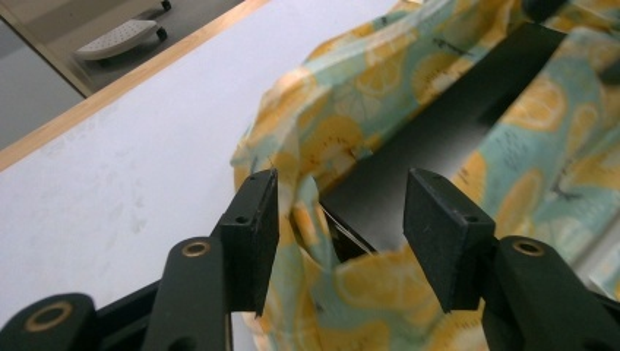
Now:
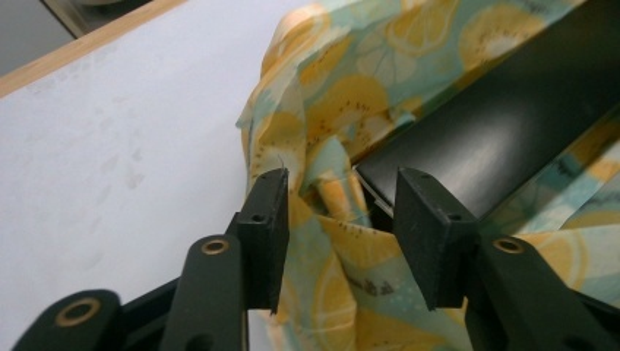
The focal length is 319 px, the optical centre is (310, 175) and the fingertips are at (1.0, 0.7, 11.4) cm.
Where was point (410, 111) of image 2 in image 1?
[369, 146]
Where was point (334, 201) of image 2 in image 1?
[304, 226]
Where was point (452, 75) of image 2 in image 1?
[410, 108]
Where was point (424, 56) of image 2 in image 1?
[386, 96]
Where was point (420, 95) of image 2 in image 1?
[384, 128]
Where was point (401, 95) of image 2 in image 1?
[372, 128]
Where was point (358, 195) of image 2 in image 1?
[323, 223]
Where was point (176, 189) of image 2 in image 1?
[175, 230]
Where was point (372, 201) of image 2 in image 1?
[335, 227]
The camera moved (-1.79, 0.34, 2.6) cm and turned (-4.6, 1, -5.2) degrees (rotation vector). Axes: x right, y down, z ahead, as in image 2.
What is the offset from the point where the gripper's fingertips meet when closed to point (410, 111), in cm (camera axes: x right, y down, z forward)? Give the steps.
Same point in image 1: (369, 146)
Lens distortion: small
Corrected for the turn = (369, 146) rotated by (4.6, -1, 5.2) degrees = (367, 125)
Shift in x = 367 - 410 = -43 px
Pixels from centre = 367 - 310 = 57 px
Depth = (focal length × move right - pixels from centre × move ahead) / shift = (319 × (-1.79) - 57 × 2.6) / (-43) = (-571.01 - 148.2) / (-43) = -719.21 / (-43) = 16.7 cm
Right of the camera = (x - centre x) × depth / focal length = (410 - 310) × 16.7 / 319 = 5.2 cm
Down from the camera = (y - centre y) × depth / focal length = (111 - 175) × 16.7 / 319 = -3.4 cm
From the fingertips = (right, down, depth) - fingertips = (5.2, -3.4, 16.7) - (1.0, 0.7, 11.4) = (4.2, -4.1, 5.3) cm
Between the fingers? no
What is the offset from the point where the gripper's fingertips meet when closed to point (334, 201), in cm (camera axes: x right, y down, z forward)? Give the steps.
Same point in image 1: (304, 226)
Lens distortion: small
Corrected for the turn = (304, 226) rotated by (4.6, -1, 5.2) degrees = (295, 199)
Shift in x = 295 - 334 = -39 px
Pixels from centre = 295 - 310 = -15 px
Depth = (focal length × move right - pixels from centre × move ahead) / shift = (319 × (-1.79) - (-15) × 2.6) / (-39) = (-571.01 - (-39)) / (-39) = -532.01 / (-39) = 13.6 cm
Right of the camera = (x - centre x) × depth / focal length = (334 - 310) × 13.6 / 319 = 1.0 cm
Down from the camera = (y - centre y) × depth / focal length = (201 - 175) × 13.6 / 319 = 1.1 cm
From the fingertips = (right, down, depth) - fingertips = (1.0, 1.1, 13.6) - (1.0, 0.7, 11.4) = (0.0, 0.4, 2.2) cm
Between the fingers? no
